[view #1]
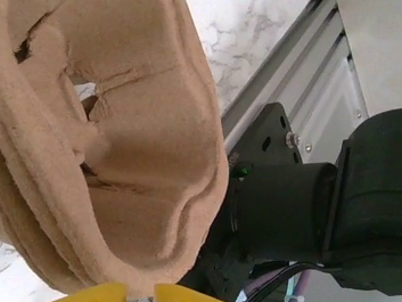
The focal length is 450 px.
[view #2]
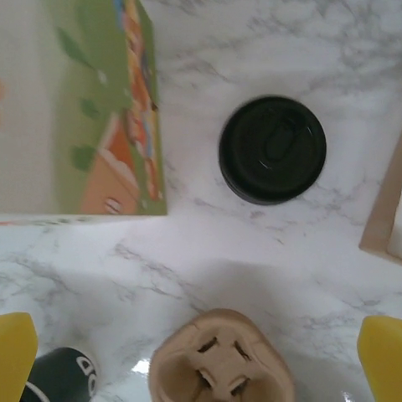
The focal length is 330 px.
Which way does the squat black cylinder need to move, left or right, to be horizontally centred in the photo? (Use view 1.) left
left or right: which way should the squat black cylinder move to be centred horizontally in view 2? left
